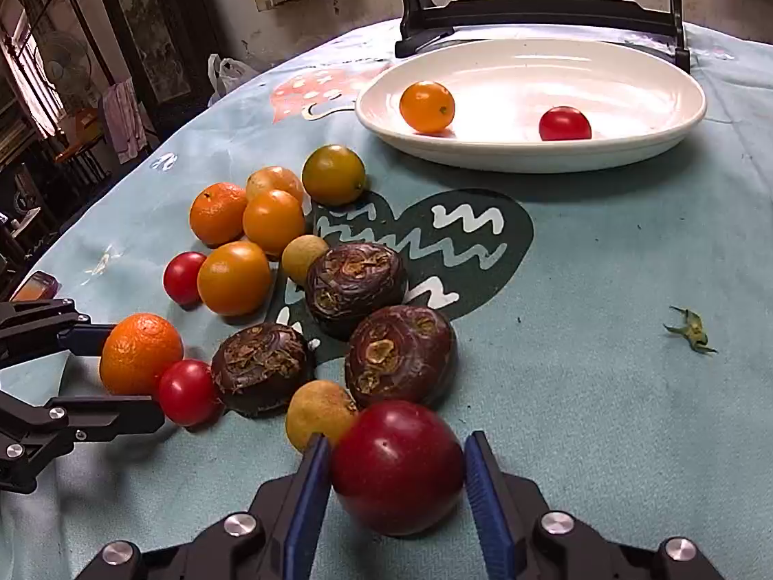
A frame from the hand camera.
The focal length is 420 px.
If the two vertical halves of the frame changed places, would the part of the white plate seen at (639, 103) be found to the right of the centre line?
No.
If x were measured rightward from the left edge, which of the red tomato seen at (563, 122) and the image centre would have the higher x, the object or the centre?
The object.
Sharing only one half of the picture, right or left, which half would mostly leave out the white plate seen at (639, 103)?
Left.
